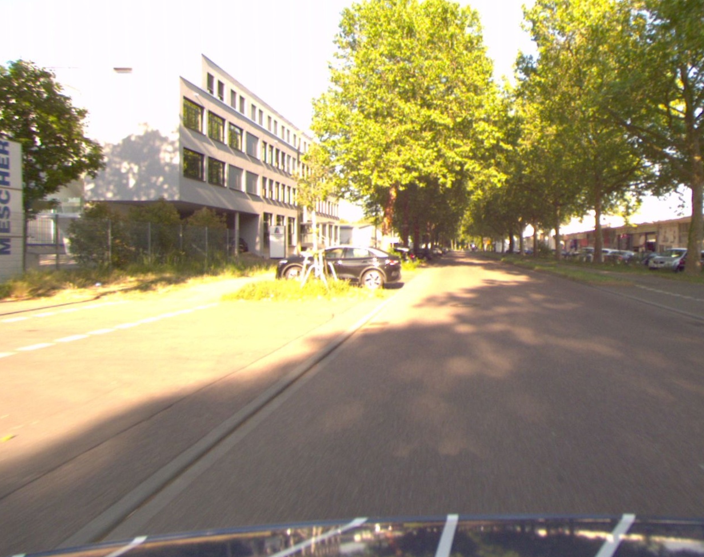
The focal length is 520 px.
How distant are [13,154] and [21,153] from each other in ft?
3.71

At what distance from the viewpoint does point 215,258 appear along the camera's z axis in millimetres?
29817

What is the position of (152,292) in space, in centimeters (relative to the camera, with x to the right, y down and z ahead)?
(-587, 39, 1780)

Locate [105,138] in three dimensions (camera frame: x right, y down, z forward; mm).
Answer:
(-15031, -8965, 36582)

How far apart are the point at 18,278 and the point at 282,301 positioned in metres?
7.77

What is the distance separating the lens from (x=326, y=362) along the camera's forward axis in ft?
27.0

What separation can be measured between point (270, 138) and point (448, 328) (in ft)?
143

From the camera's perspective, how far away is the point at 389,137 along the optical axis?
27157 mm

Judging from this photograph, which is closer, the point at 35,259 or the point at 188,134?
the point at 35,259

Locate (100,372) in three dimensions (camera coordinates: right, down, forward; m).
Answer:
(-3.17, 1.21, 7.76)

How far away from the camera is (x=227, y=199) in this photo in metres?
42.5

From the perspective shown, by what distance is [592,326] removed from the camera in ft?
26.2

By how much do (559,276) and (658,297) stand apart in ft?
23.8

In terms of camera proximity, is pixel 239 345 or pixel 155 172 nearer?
pixel 239 345

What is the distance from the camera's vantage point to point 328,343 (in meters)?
9.51

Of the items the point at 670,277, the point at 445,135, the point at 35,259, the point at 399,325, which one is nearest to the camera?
the point at 399,325

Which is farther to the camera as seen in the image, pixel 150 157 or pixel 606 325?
pixel 150 157

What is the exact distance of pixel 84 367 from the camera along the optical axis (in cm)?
814

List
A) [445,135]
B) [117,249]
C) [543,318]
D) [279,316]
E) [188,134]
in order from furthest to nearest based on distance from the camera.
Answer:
1. [188,134]
2. [445,135]
3. [117,249]
4. [279,316]
5. [543,318]

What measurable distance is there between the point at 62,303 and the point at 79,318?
11.1 ft

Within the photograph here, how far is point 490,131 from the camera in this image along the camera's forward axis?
25792 millimetres

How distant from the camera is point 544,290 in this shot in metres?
13.9

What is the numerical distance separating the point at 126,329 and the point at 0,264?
7705mm
